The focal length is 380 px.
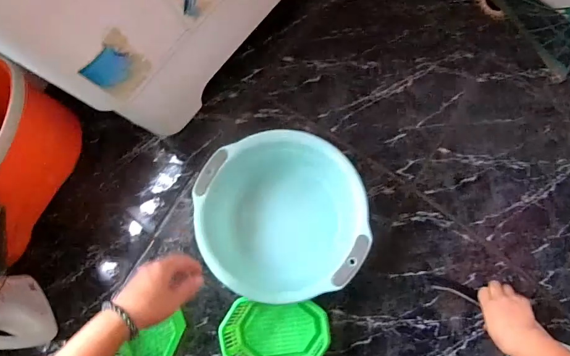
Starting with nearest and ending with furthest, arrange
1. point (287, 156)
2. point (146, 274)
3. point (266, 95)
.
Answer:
1. point (146, 274)
2. point (287, 156)
3. point (266, 95)

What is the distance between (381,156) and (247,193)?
0.806 feet

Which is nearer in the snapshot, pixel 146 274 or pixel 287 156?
pixel 146 274

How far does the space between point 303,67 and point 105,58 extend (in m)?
0.39

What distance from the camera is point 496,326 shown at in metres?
0.48

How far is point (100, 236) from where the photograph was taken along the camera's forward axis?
0.72 metres

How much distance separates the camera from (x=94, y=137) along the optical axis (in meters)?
0.75

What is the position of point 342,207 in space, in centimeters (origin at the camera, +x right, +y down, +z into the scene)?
(8.3, 4.1, 54.6)

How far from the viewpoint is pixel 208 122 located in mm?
730

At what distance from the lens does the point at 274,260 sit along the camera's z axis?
1.789 ft

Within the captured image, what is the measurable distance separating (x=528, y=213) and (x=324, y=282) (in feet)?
1.32

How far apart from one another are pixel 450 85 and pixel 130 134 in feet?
2.13

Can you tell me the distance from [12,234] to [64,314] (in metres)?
0.21

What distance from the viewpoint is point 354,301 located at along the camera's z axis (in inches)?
23.73

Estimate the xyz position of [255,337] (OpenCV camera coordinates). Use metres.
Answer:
(-0.048, 0.267, 0.600)

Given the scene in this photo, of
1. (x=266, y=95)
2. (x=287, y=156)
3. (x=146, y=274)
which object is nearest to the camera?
(x=146, y=274)

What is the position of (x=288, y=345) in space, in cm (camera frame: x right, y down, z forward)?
(0.9, 27.9, 59.2)

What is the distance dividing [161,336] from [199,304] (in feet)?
0.33

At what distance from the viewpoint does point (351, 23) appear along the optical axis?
731mm

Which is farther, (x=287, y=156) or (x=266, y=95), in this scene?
(x=266, y=95)

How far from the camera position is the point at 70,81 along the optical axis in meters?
0.42

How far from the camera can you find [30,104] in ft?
1.98
